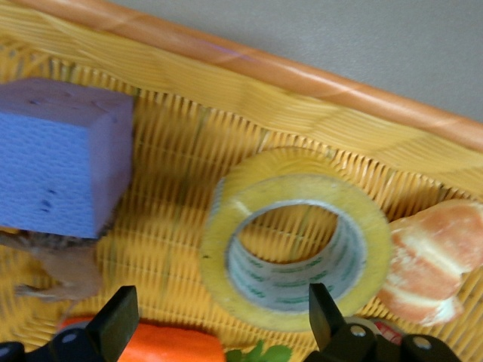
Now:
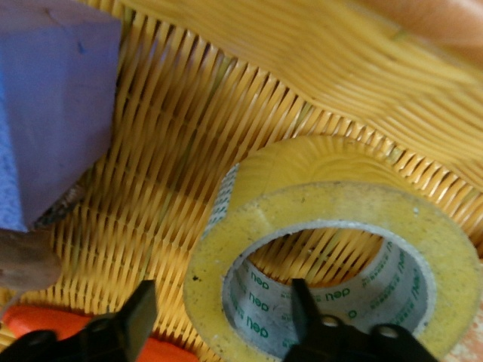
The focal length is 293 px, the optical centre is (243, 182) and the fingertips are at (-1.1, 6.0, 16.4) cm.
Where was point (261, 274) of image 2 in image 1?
[255, 258]
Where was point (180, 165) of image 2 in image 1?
[183, 185]
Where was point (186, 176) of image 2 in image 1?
[188, 193]
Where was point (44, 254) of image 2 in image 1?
[91, 268]
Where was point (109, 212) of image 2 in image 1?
[135, 229]
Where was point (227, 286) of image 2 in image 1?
[227, 259]
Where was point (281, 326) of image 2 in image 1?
[273, 290]
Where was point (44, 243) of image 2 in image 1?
[91, 259]
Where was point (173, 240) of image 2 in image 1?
[185, 243]
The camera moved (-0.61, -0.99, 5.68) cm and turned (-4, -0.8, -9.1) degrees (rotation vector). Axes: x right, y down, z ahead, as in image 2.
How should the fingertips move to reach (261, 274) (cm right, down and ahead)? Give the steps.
In image 1: (255, 258)
Lens distortion: small
With the camera's turn undone = (255, 258) rotated by (4, 0.8, 9.1) degrees = (248, 238)
Disparity in y = 238 - 274 = -36 px
Pixels from centre = 238 - 182 = 56 px
Depth = (focal length × move down - pixels from centre × move ahead) / disparity = (293 × (-0.99) - 56 × 5.68) / (-36) = (-290.07 - 318.08) / (-36) = -608.15 / (-36) = 16.9 cm
Right of the camera = (x - centre x) × depth / focal length = (261 - 243) × 16.9 / 293 = 1.0 cm
Down from the camera = (y - centre y) × depth / focal length = (274 - 182) × 16.9 / 293 = 5.3 cm
Offset = (right, down, depth) - fingertips = (1.0, 5.3, 16.9) - (-1.1, 6.0, 16.4) = (2.1, -0.7, 0.5) cm
Is that point where the fingertips would close? maybe
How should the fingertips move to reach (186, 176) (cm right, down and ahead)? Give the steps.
In image 1: (188, 193)
Lens distortion: small
With the camera's turn undone = (188, 193) rotated by (4, 0.8, 9.1) degrees = (193, 164)
Disparity in y = 164 - 176 = -12 px
Pixels from centre = 164 - 182 = -18 px
Depth = (focal length × move down - pixels from centre × move ahead) / disparity = (293 × (-0.99) - (-18) × 5.68) / (-12) = (-290.07 - (-102.24)) / (-12) = -187.83 / (-12) = 15.7 cm
Right of the camera = (x - centre x) × depth / focal length = (186 - 243) × 15.7 / 293 = -3.1 cm
Down from the camera = (y - centre y) × depth / focal length = (176 - 182) × 15.7 / 293 = -0.3 cm
Offset = (right, down, depth) - fingertips = (-3.1, -0.3, 15.7) - (-1.1, 6.0, 16.4) = (-2.0, -6.3, -0.7) cm
Is that point where the fingertips would close? no
